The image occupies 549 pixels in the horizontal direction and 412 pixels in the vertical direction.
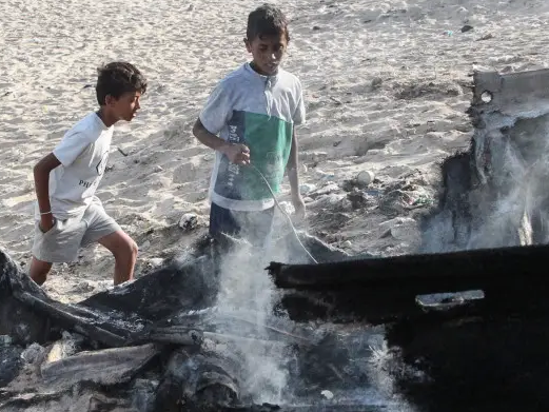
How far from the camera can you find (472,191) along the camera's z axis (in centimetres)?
418

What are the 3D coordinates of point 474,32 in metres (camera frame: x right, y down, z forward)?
(2.00, -1.74, 10.20)

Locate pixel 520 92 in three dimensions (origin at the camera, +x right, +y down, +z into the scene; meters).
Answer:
(0.99, -0.46, 4.12)

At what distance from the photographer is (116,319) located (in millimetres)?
3558

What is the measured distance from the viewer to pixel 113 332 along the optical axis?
136 inches

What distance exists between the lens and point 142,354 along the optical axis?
3.23 m

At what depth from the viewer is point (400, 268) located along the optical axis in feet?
7.77

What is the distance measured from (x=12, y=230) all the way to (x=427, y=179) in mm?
3186

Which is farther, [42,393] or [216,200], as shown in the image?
[216,200]

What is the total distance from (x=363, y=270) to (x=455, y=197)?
6.51 ft

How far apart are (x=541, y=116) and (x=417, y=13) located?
25.4 feet

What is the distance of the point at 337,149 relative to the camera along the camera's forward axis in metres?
7.63

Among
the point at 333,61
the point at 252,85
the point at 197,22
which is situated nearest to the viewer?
the point at 252,85

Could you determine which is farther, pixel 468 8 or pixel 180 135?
pixel 468 8

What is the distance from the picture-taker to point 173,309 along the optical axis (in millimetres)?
3667

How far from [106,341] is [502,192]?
1.72m

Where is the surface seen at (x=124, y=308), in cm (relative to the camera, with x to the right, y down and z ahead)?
(-56, 38, 375)

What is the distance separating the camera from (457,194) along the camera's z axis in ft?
14.0

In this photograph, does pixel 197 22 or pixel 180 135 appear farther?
pixel 197 22

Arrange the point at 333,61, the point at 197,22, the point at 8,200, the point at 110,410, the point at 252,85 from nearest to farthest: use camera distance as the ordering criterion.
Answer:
the point at 110,410, the point at 252,85, the point at 8,200, the point at 333,61, the point at 197,22

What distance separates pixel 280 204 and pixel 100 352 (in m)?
1.45

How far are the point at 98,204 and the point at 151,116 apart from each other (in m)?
4.47

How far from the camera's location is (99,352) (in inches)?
131
